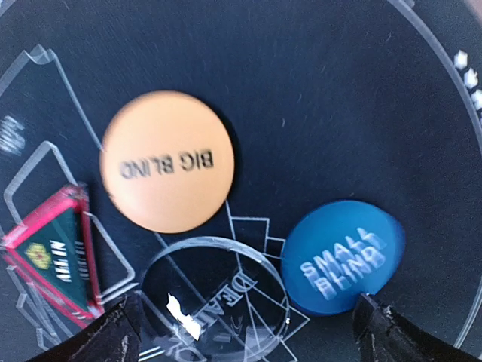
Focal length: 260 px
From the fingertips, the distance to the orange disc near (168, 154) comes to 6.9 centimeters.
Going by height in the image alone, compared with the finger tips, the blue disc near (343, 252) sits higher.
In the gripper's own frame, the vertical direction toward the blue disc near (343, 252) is up.
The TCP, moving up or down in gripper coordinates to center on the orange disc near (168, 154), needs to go 6.0 centimeters up.
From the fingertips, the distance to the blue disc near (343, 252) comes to 4.5 centimeters.
